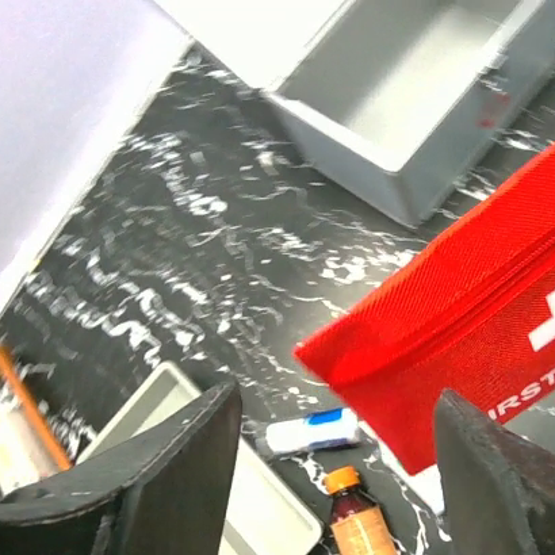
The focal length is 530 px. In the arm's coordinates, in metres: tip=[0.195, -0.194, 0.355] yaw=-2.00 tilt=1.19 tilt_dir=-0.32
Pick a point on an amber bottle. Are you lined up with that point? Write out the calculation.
Amber bottle: pixel (367, 548)
Going straight down, the gripper lands at: (386, 430)
Gap right in the picture ~ -0.056 m
Gap up in the picture ~ -0.067 m
Picture right, in the arm's axes = (cos(yaw), sin(yaw)) = (cos(-2.00), sin(-2.00)) = (-0.416, -0.909)
Picture up, in the arm's axes = (-sin(yaw), cos(yaw)) = (0.909, -0.416)
Move = gap right * picture right + gap up * picture up = -0.056 * (-0.416, -0.909) + (-0.067) * (0.909, -0.416) = (-0.038, 0.079) m
Target = tip + move = (0.195, -0.194) + (-0.038, 0.079) = (0.157, -0.115) m
Length of the move = sqrt((-0.038)**2 + 0.079**2) = 0.088 m
Lined up (within 0.02 m)? 0.088 >= 0.02, so no
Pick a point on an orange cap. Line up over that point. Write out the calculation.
Orange cap: pixel (345, 477)
Going straight down, the gripper lands at: (386, 430)
Gap right in the picture ~ -0.076 m
Gap up in the picture ~ -0.011 m
Picture right, in the arm's axes = (cos(yaw), sin(yaw)) = (cos(-2.00), sin(-2.00)) = (-0.416, -0.909)
Picture up, in the arm's axes = (-sin(yaw), cos(yaw)) = (0.909, -0.416)
Move = gap right * picture right + gap up * picture up = -0.076 * (-0.416, -0.909) + (-0.011) * (0.909, -0.416) = (0.022, 0.074) m
Target = tip + move = (0.195, -0.194) + (0.022, 0.074) = (0.217, -0.120) m
Length of the move = sqrt(0.022**2 + 0.074**2) = 0.077 m
Lined up to begin with (within 0.02 m)? 0.077 >= 0.02, so no
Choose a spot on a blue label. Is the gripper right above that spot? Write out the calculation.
Blue label: pixel (330, 416)
Going straight down, the gripper lands at: (386, 430)
Gap right in the picture ~ -0.092 m
Gap up in the picture ~ 0.043 m
Picture right, in the arm's axes = (cos(yaw), sin(yaw)) = (cos(-2.00), sin(-2.00)) = (-0.416, -0.909)
Picture up, in the arm's axes = (-sin(yaw), cos(yaw)) = (0.909, -0.416)
Move = gap right * picture right + gap up * picture up = -0.092 * (-0.416, -0.909) + 0.043 * (0.909, -0.416) = (0.077, 0.066) m
Target = tip + move = (0.195, -0.194) + (0.077, 0.066) = (0.272, -0.128) m
Length of the move = sqrt(0.077**2 + 0.066**2) = 0.101 m
Lined up (within 0.02 m)? 0.101 >= 0.02, so no
